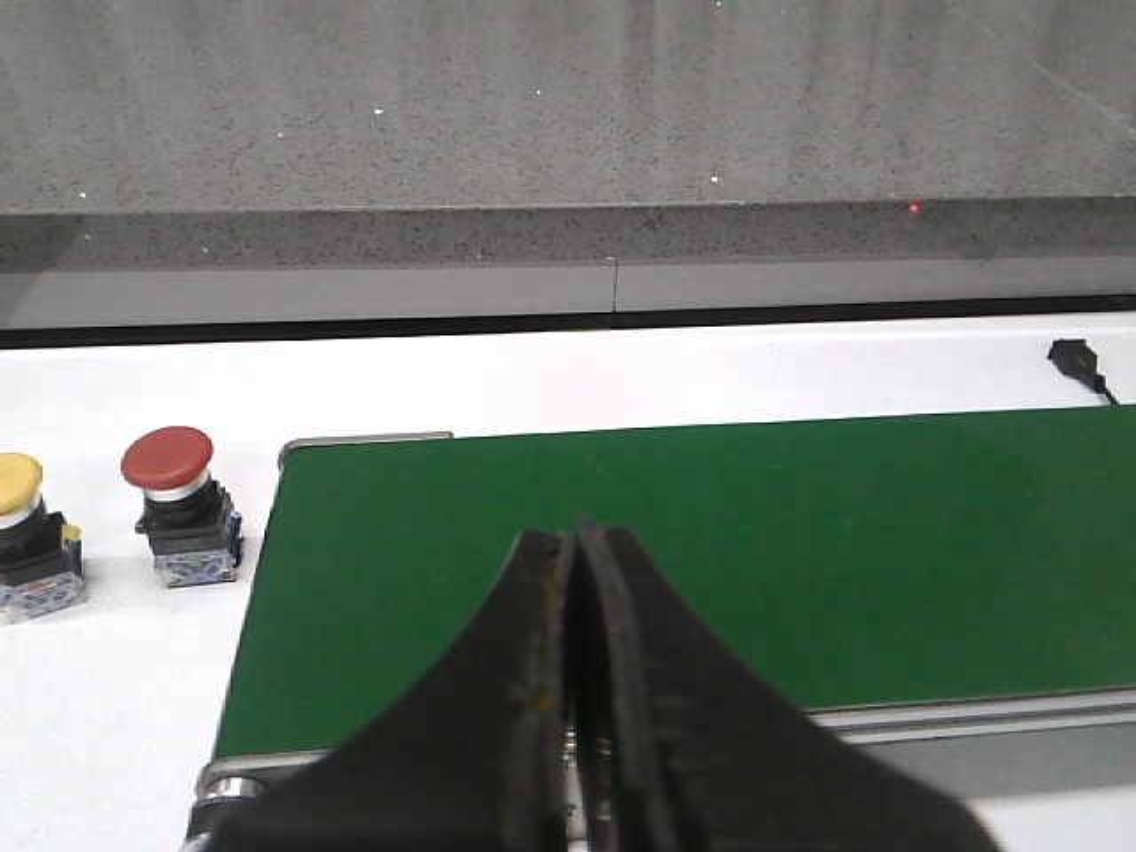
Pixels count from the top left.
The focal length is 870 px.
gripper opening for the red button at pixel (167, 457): 3.7 cm
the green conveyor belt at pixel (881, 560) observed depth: 35.0 cm
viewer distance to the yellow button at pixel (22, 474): 37.9 cm
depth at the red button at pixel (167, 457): 38.9 cm
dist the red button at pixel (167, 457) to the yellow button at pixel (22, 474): 6.0 cm
